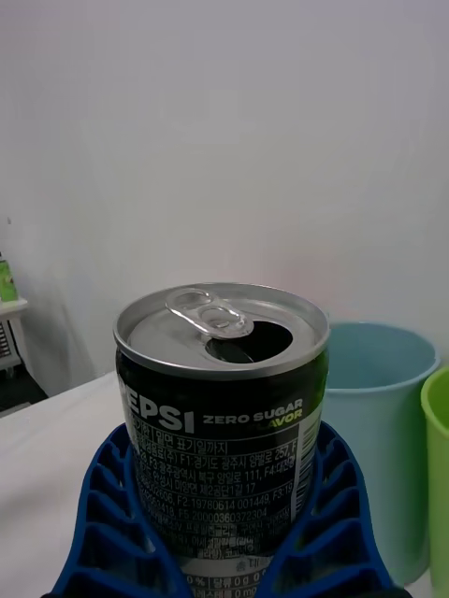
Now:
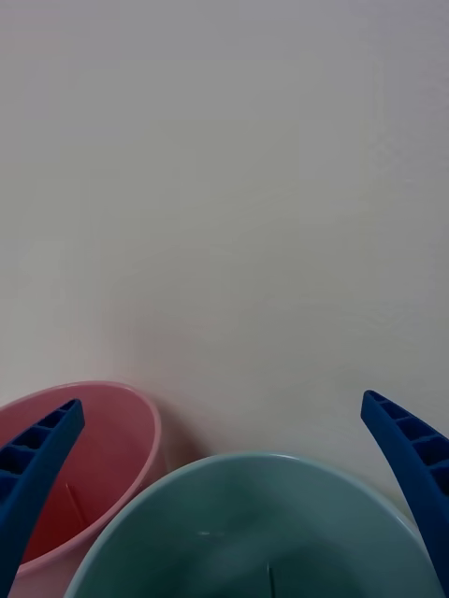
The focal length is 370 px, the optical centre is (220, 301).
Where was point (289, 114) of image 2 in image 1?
[370, 158]
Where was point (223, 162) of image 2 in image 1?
[340, 179]
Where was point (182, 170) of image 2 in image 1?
[320, 183]
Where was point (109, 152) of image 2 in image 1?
[282, 177]
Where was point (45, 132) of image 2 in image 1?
[245, 168]
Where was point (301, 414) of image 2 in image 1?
[374, 305]
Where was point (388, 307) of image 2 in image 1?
[414, 238]
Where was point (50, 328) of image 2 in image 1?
[222, 282]
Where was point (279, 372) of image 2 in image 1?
[363, 282]
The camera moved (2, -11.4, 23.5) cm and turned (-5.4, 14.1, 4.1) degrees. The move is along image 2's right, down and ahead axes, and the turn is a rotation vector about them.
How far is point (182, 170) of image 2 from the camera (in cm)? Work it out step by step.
In image 1: (320, 183)
Lens distortion: small
With the camera's turn undone = (320, 183) rotated by (5.4, -14.1, -4.1) degrees = (219, 144)
Disparity in x = 219 - 182 = 37 px
Pixels from centre = 219 - 220 = -1 px
Depth = (focal length * move right - pixels from centre * move ahead) / disparity = (370 * 2 - (-1) * 23.5) / 37 = (740 - (-23.5)) / 37 = 763.5 / 37 = 20.6 cm
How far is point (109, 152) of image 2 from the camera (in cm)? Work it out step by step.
In image 1: (282, 177)
Lens distortion: small
With the camera's turn undone = (282, 177) rotated by (5.4, -14.1, -4.1) degrees = (180, 137)
Disparity in x = 180 - 109 = 71 px
Pixels from centre = 180 - 220 = -40 px
Depth = (focal length * move right - pixels from centre * move ahead) / disparity = (370 * 2 - (-40) * 23.5) / 71 = (740 - (-940)) / 71 = 1680 / 71 = 23.7 cm
